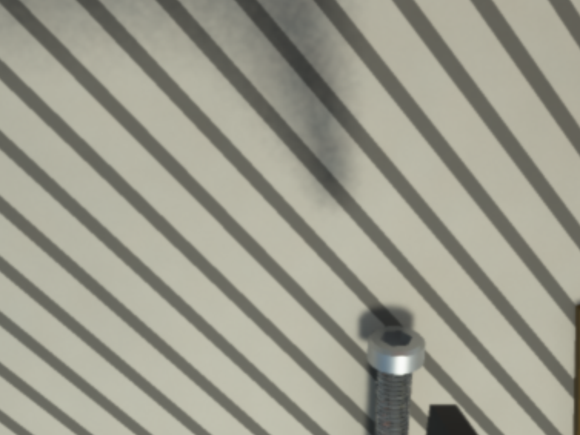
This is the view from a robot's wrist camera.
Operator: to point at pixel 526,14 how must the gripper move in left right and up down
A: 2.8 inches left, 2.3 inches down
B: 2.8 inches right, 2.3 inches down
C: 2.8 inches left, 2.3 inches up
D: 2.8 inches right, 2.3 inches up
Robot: D
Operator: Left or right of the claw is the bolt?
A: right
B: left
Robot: A
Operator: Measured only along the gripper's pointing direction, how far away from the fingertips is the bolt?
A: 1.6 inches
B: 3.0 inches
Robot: A
